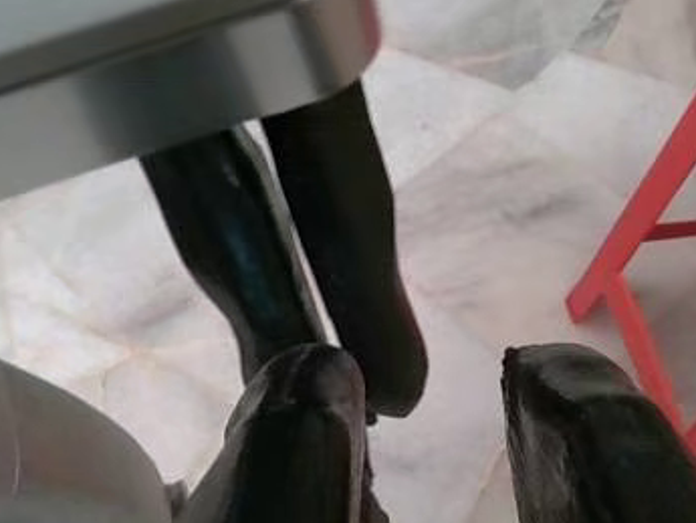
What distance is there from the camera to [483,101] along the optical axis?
120.7cm

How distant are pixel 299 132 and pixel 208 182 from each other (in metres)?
0.015

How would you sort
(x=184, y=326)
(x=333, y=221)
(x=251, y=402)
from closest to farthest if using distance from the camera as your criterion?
(x=251, y=402) < (x=333, y=221) < (x=184, y=326)

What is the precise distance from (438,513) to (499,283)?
12.05 inches

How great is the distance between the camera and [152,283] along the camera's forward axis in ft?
3.449

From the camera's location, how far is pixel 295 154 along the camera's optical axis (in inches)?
4.77

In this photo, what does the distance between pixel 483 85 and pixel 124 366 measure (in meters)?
0.655

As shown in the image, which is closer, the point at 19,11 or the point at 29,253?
the point at 19,11

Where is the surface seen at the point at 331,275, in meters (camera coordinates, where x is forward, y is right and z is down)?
(0.129, -0.002, 0.002)

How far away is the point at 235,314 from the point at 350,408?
49mm

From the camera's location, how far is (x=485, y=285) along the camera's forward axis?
1016 mm

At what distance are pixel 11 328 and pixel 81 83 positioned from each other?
1030 mm

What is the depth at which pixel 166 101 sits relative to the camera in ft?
0.243

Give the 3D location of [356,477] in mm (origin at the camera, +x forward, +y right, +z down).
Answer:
(73, 1, 20)

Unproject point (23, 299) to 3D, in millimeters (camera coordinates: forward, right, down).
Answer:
(1045, -403, 50)

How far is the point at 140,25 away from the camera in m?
0.068

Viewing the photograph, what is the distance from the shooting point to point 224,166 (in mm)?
119

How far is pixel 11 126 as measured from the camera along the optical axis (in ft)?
0.237

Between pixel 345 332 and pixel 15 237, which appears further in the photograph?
pixel 15 237

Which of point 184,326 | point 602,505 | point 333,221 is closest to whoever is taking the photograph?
point 602,505

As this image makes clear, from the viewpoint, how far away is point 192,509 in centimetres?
7.3

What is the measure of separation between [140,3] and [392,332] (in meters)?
0.080

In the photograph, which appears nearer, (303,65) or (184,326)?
(303,65)
